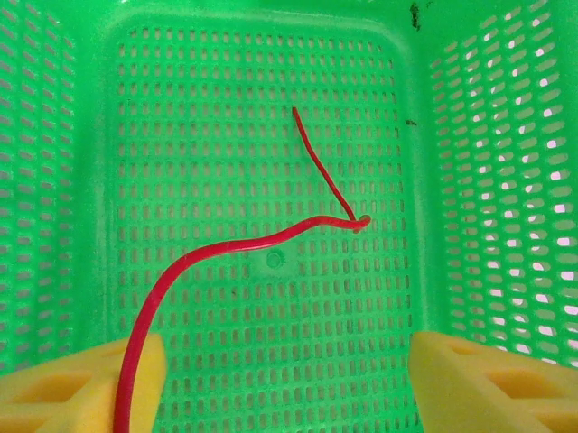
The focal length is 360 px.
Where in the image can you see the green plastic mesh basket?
(452, 180)

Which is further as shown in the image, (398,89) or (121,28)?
(398,89)

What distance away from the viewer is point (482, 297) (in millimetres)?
185

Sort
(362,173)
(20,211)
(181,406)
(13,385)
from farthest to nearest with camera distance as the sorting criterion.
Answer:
(362,173) → (181,406) → (20,211) → (13,385)

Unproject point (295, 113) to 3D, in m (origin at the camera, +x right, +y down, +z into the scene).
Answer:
(0.007, -0.063, 0.213)

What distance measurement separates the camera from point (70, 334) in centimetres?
17.0

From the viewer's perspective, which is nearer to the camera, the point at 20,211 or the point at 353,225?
the point at 20,211

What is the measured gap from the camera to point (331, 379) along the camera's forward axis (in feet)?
0.666

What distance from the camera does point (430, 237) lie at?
0.216 m

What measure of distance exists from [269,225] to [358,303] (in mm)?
71

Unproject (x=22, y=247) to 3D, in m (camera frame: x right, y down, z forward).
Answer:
(-0.108, 0.012, 0.145)

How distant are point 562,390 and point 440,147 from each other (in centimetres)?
17.1

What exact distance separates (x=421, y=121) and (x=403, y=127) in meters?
0.011

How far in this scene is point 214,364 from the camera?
0.192m

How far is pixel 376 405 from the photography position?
0.209 metres

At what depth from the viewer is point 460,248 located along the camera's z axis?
0.199m

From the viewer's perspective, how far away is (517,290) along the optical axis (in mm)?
169

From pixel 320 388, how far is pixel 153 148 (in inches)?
6.54
